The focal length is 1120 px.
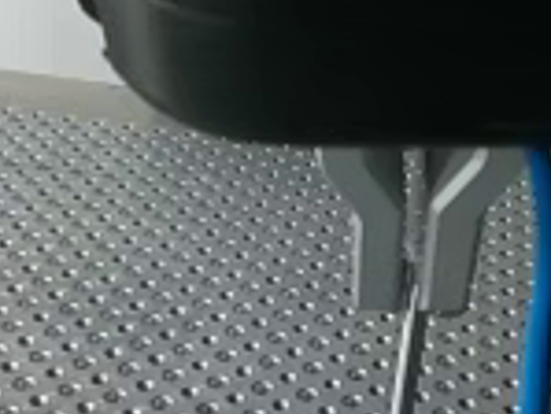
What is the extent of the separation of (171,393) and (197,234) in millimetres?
139

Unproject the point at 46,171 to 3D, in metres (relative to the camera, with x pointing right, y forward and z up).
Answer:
(-0.133, 0.663, 0.020)

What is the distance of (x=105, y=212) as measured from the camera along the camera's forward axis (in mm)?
622

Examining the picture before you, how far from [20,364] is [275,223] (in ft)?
0.59

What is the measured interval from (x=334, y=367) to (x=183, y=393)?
7.0 centimetres

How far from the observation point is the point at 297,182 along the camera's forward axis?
670mm

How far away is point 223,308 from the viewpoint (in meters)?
0.54

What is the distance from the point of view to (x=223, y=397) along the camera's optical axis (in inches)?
19.04

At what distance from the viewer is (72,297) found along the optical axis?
545 millimetres

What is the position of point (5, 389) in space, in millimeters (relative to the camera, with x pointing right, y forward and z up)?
(-114, 480, -78)

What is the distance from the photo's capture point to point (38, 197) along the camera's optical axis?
0.64 m

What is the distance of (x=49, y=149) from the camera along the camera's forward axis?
0.69 meters

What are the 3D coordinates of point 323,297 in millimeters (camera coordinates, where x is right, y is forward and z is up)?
(24, 560, -45)

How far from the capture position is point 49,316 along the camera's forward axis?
1.743 feet

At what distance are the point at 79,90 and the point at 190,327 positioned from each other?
0.951 ft

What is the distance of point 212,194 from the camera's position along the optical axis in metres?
0.65
